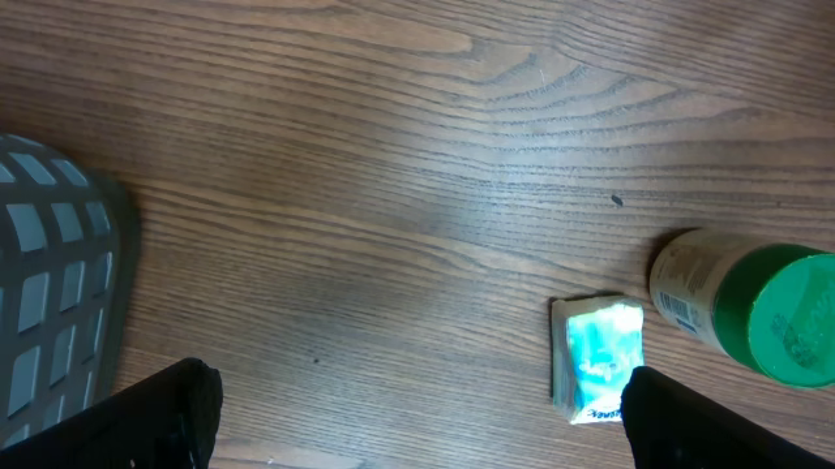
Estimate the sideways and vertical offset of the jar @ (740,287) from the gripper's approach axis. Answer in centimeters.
15.4 right, 3.8 down
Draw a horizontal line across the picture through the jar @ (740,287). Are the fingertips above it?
no
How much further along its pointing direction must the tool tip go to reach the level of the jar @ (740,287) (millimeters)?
99
